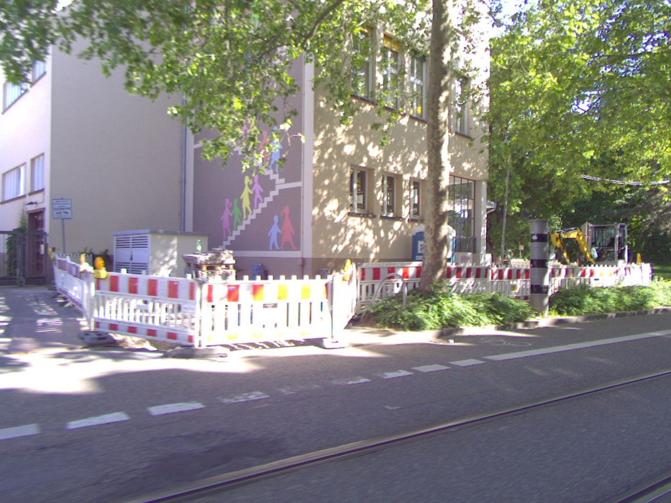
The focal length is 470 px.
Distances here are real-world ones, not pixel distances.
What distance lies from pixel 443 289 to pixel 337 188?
627cm

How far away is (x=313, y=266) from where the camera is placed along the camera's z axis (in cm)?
1456

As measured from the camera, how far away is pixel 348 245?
15.8 m

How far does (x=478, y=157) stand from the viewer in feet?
73.9

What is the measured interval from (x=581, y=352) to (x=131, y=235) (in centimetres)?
1263

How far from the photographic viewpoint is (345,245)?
1567 cm

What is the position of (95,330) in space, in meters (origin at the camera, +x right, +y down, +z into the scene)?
(-3.90, 1.23, 7.38)

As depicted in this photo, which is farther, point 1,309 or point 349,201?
point 349,201

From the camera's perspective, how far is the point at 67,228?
53.0 feet

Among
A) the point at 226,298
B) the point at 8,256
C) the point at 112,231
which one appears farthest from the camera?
the point at 8,256

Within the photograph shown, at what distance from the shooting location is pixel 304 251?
47.6ft

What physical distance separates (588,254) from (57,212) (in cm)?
1966

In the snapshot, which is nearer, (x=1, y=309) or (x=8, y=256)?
(x=1, y=309)

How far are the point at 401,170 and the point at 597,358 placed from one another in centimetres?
1175

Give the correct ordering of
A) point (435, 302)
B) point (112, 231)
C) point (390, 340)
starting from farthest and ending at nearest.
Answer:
point (112, 231) → point (435, 302) → point (390, 340)

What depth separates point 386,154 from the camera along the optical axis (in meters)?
17.2

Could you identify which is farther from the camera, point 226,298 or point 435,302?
point 435,302

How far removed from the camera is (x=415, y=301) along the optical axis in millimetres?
9661

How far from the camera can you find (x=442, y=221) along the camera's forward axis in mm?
9916

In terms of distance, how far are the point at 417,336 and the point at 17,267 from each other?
1364 centimetres

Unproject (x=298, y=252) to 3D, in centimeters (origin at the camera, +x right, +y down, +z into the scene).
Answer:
(-115, 3, 1469)

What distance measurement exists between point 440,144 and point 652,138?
18874 millimetres

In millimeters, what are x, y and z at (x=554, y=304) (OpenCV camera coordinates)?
(5547, 1283, 12746)
